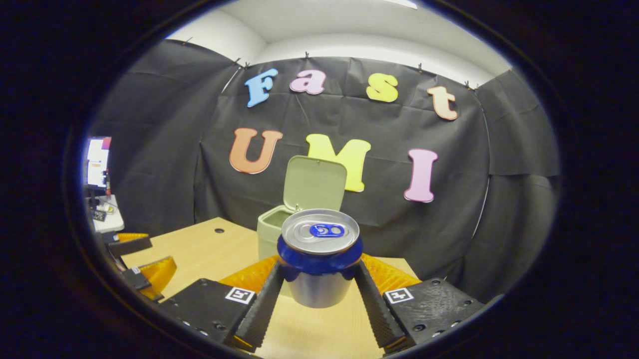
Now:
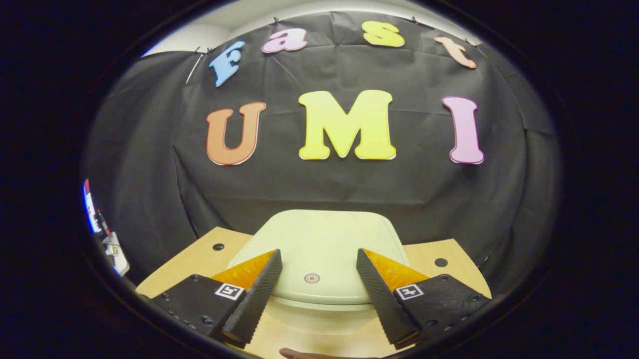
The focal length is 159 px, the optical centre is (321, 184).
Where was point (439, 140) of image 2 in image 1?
[398, 182]
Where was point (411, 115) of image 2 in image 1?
[381, 162]
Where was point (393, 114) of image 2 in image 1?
[368, 160]
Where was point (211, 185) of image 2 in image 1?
[226, 184]
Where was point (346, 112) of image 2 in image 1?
[336, 154]
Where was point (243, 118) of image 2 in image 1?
[264, 140]
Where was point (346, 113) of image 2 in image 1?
[335, 154]
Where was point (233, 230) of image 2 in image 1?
[232, 222]
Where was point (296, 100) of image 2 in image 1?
[304, 138]
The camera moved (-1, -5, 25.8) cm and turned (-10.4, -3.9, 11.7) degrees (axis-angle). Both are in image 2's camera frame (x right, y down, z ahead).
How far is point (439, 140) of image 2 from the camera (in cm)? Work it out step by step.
In image 1: (398, 182)
Lens distortion: too large to triangulate
Depth by eye ≈ 43.0 cm
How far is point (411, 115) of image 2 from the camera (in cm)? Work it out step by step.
In image 1: (381, 162)
Lens distortion: too large to triangulate
Depth by eye ≈ 45.1 cm
